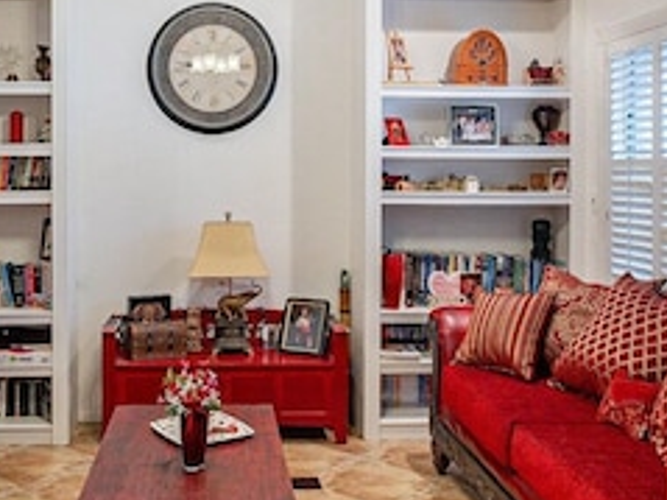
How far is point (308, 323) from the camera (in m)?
4.518
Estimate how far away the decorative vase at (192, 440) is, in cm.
265.0
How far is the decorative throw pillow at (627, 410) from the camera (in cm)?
291.2
